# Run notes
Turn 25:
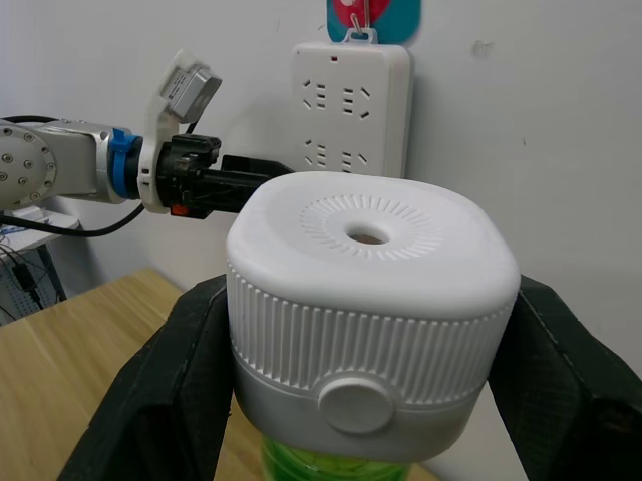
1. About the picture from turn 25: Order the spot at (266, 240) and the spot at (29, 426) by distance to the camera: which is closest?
The spot at (266, 240) is nearer.
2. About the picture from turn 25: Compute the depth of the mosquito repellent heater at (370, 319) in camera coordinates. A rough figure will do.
Looks like 6cm.
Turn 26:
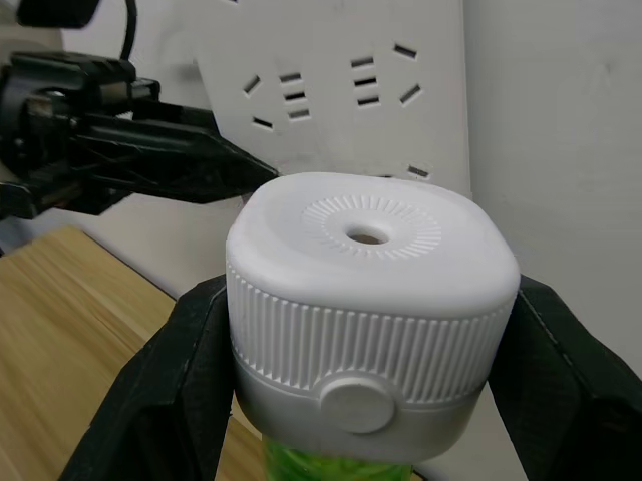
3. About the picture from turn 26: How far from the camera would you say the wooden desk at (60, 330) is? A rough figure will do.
The camera is 44cm from the wooden desk at (60, 330).
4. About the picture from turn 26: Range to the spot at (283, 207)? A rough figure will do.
I'd estimate 9cm.
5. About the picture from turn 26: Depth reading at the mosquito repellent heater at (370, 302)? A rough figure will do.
I'd estimate 6cm.
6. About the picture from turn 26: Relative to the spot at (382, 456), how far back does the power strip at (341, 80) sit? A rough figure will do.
The power strip at (341, 80) is 6cm farther back.
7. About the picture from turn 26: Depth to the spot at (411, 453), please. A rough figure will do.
Estimated at 8cm.
